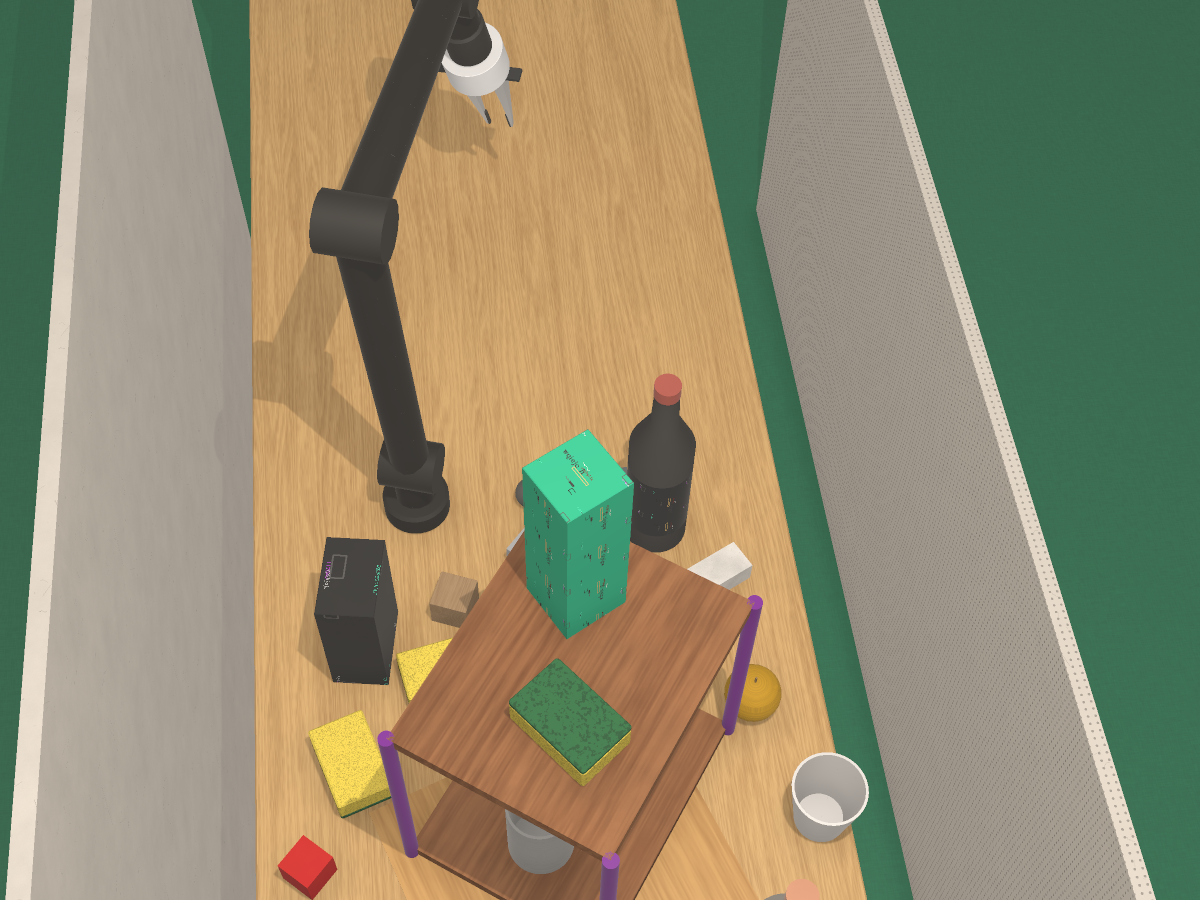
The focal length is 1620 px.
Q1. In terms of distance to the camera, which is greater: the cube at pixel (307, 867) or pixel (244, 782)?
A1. pixel (244, 782)

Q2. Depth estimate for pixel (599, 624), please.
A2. 5.1 ft

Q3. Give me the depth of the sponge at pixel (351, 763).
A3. 5.8 ft

